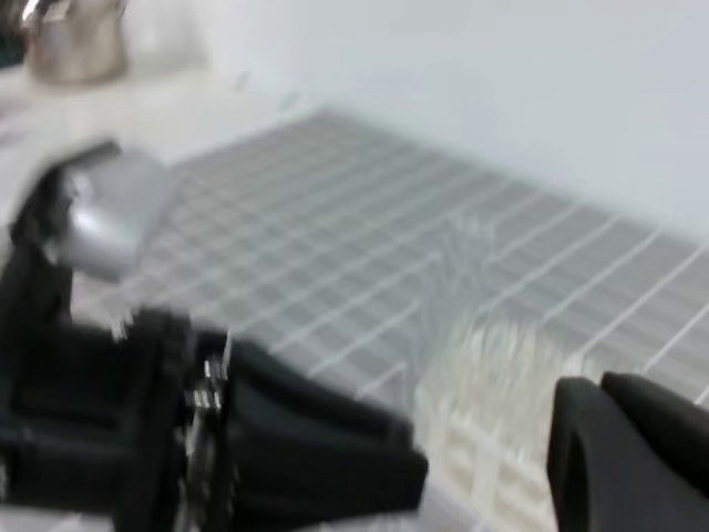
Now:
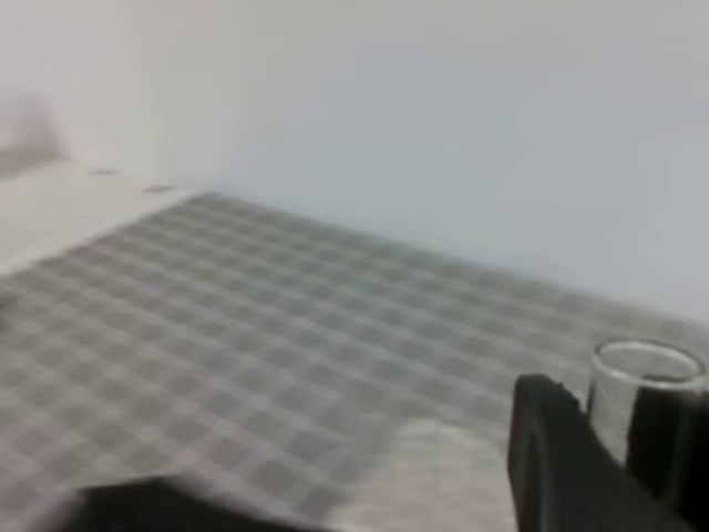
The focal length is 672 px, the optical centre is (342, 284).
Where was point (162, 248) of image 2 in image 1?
[284, 157]
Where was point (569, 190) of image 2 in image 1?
[681, 133]
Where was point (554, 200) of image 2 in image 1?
[664, 142]
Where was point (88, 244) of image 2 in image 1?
[221, 147]
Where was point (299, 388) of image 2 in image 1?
[388, 292]
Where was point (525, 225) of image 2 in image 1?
[632, 165]
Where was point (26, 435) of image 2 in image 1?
[159, 299]
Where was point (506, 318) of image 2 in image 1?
[596, 253]
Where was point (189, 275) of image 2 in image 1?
[305, 184]
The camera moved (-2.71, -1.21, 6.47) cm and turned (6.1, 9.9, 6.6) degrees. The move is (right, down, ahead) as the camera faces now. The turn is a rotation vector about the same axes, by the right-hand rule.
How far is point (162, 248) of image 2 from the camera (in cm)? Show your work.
Same point in image 1: (284, 157)
Lens distortion: small
With the camera's turn undone = (284, 157) rotated by (-6.1, -9.9, -6.6) degrees = (155, 241)
Parallax in x = 155 - 162 = -7 px, too small to triangulate
Depth ≈ 85.4 cm
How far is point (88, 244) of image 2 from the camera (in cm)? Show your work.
Same point in image 1: (221, 147)
Lens distortion: small
With the camera's turn undone = (221, 147) rotated by (-6.1, -9.9, -6.6) degrees = (87, 237)
Parallax in y = 237 - 244 = -7 px, too small to triangulate
Depth ≈ 87.4 cm
